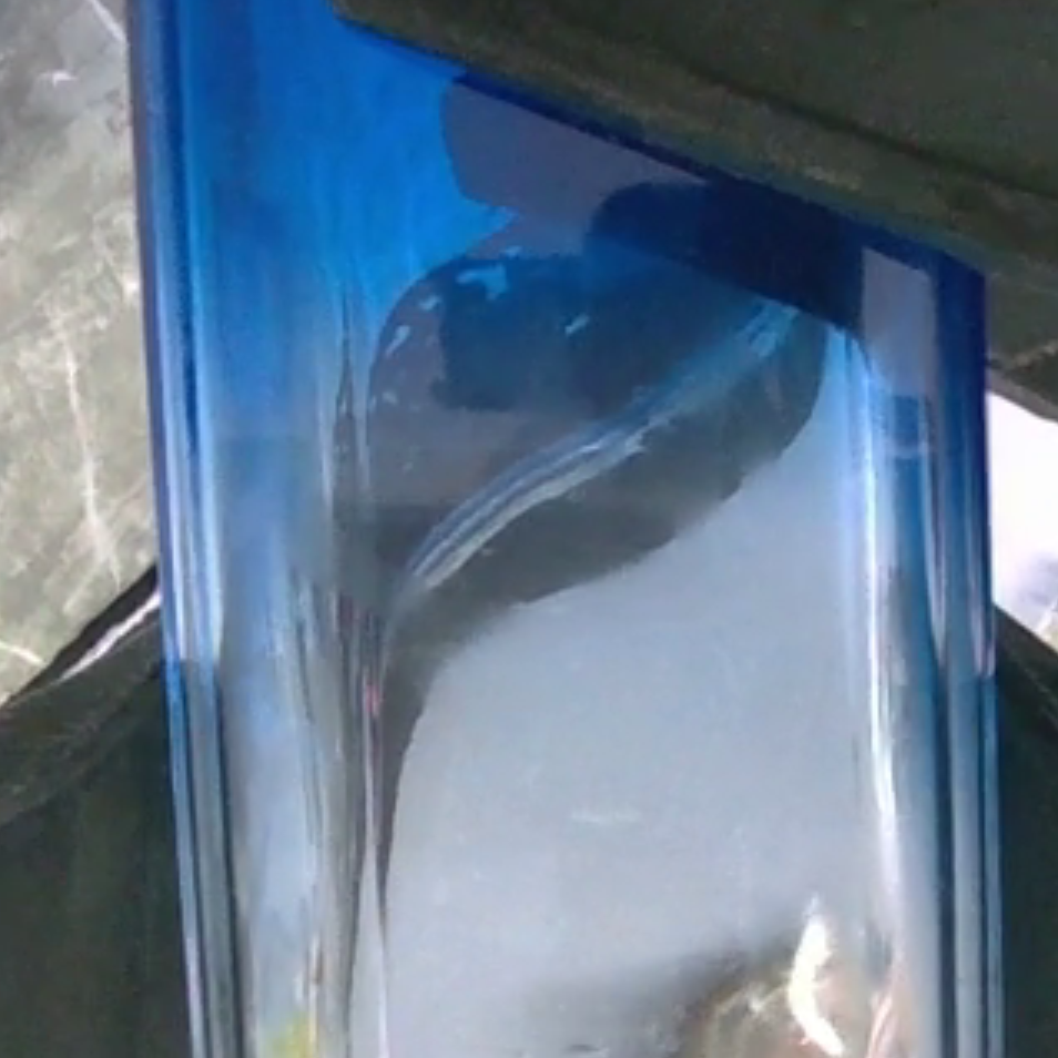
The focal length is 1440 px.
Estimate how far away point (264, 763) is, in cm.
9.5
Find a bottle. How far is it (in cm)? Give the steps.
Location: (567, 387)
Endpoints: (156, 437), (980, 395)
Apparent size = sqrt((980 - 156)^2 + (437 - 395)^2) = 825 px
Physical size ≈ 5.5 cm
Distance from the camera = focal length * physical size / apparent size = 1440 * 5.5 / 825 = 9.6 cm
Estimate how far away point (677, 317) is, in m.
0.096
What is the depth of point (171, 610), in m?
0.096
